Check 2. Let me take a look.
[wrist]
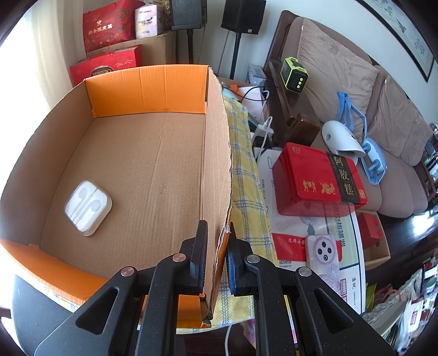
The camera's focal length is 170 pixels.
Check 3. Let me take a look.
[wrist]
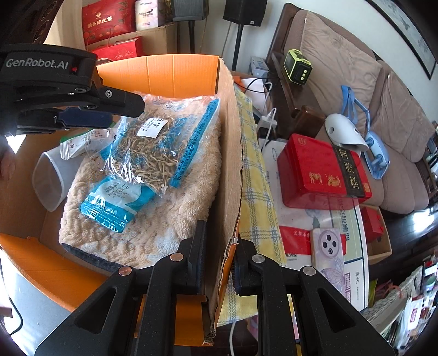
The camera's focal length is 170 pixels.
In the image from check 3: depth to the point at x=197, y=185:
5.1 in.
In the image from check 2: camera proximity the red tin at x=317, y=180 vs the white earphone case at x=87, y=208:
The white earphone case.
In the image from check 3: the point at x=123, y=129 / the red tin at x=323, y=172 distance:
11.7 in.
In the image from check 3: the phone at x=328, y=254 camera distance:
9.0 in.
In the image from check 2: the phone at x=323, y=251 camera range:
9.5 in.
